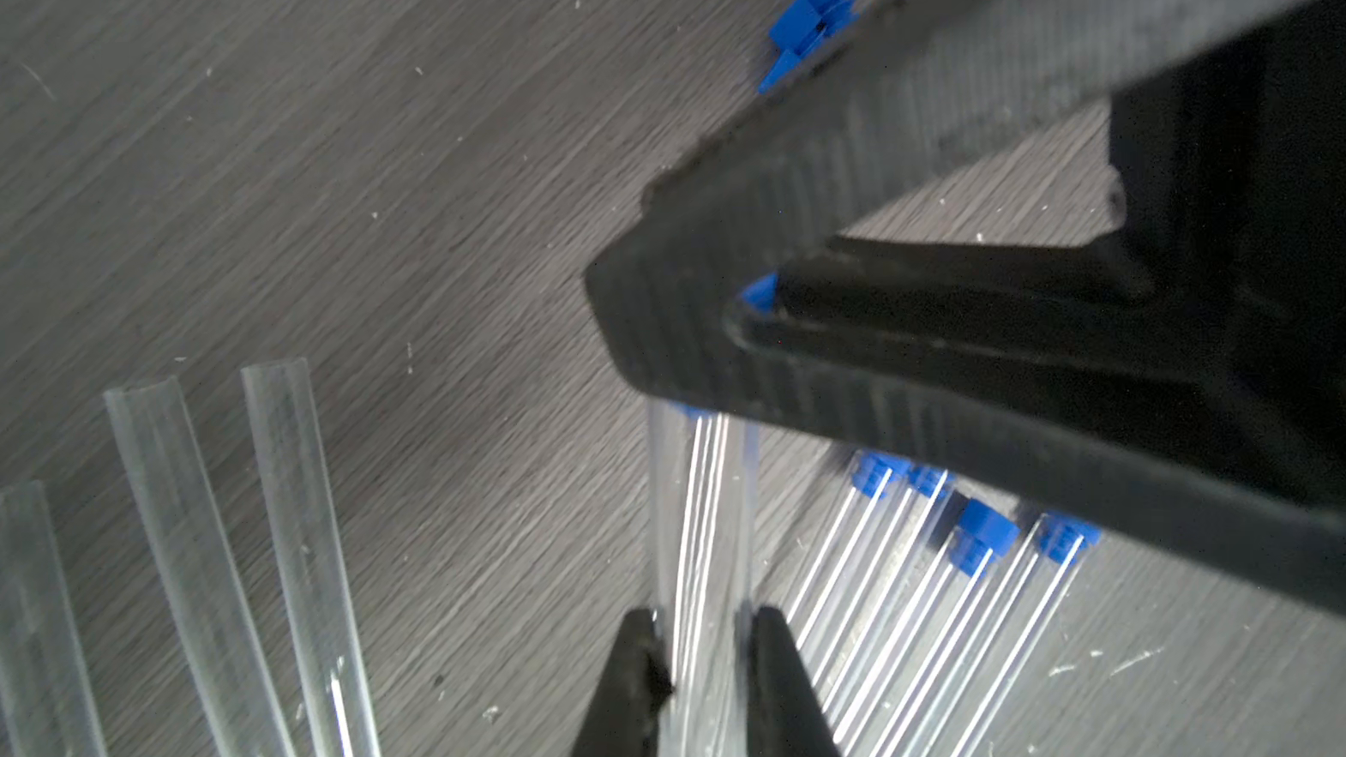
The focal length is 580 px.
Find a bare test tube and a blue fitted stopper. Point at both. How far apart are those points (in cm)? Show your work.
Bare test tube: pixel (159, 453), depth ≈ 16.4 cm
Blue fitted stopper: pixel (982, 531), depth ≈ 17.9 cm
Difference in the image plane ≈ 24.5 cm
Depth difference = 17.9 - 16.4 = 1.5 cm
Total distance = sqrt(difference in the image plane^2 + depth difference^2) = sqrt(24.5^2 + 1.5^2) = 24.5 cm
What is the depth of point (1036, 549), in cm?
19.2
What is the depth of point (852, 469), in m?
0.186
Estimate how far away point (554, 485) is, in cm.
17.6
